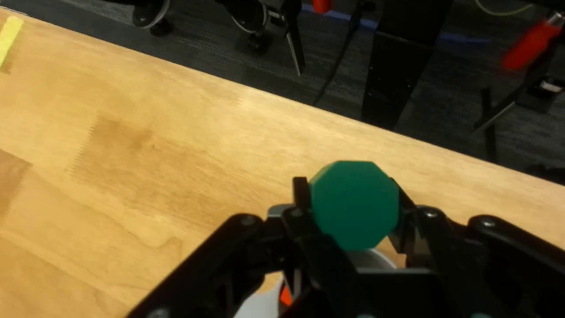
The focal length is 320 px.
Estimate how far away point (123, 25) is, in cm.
128.2
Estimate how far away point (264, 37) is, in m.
1.140
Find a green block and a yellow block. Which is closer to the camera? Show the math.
Green block: at (354, 192), depth: about 14.0 cm
Yellow block: at (14, 22), depth: about 37.2 cm
Comparison: 14.0 < 37.2
Closer: green block
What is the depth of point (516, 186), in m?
0.247
